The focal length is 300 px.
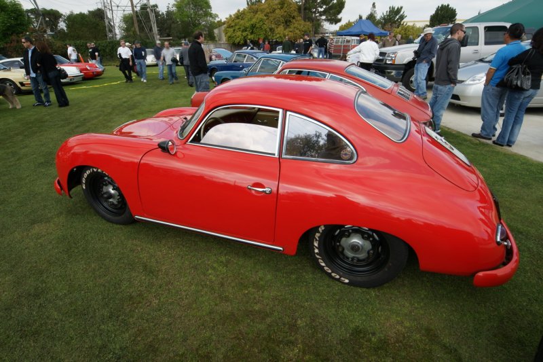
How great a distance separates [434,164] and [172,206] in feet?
7.20

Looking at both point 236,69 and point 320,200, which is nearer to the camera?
point 320,200

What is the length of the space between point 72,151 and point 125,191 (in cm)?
77

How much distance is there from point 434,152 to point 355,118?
68 cm

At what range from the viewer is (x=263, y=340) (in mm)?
2111

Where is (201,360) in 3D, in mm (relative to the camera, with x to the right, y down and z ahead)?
(-460, 1178, 1985)

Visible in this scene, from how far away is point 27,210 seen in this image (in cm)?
365

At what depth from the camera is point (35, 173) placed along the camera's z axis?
4.64 metres

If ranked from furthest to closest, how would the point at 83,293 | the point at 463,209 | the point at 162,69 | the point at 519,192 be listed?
the point at 162,69
the point at 519,192
the point at 83,293
the point at 463,209

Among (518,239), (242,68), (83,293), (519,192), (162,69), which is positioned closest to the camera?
(83,293)

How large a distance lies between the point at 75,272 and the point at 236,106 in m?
2.04

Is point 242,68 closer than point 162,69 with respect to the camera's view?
Yes

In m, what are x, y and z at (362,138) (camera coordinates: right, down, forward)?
(0.68, -0.32, 2.27)

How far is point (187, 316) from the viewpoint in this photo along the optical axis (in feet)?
7.50

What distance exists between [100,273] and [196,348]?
47.8 inches

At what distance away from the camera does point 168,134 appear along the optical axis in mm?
3227

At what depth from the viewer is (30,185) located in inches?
167

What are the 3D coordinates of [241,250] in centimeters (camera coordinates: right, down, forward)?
(-29, 68, 296)

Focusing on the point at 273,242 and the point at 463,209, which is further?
the point at 273,242

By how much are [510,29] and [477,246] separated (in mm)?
4758

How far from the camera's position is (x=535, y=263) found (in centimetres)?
271

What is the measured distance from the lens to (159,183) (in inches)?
107

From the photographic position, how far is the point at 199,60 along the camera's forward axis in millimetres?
8258
